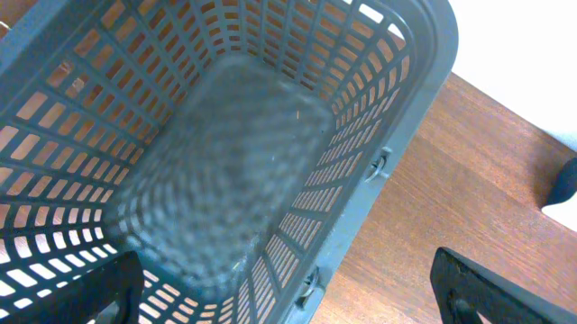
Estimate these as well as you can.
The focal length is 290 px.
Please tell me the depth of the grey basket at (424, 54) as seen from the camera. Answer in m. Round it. 0.24 m.
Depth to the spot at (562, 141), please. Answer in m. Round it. 0.55 m.
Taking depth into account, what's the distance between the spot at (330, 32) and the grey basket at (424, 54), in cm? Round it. 13 cm.
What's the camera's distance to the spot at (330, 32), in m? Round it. 0.34 m.
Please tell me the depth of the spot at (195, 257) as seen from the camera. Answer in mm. 444 mm.
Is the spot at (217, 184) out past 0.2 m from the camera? Yes.
